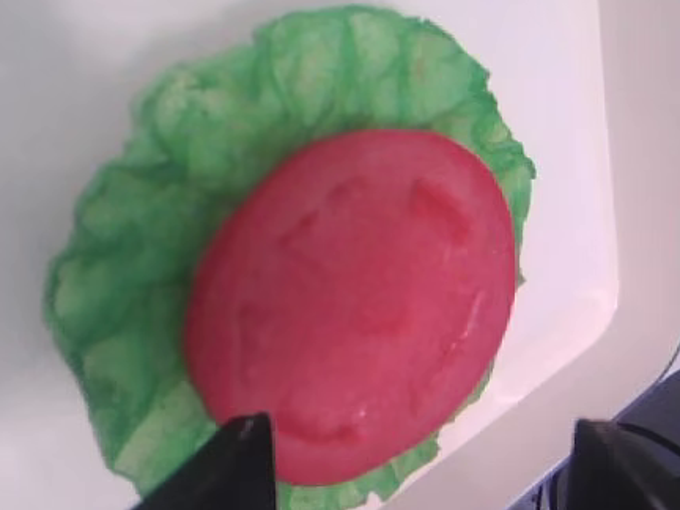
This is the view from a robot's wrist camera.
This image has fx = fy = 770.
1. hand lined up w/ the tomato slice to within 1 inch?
Yes
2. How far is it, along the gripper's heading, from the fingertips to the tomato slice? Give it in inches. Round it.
Approx. 2 inches
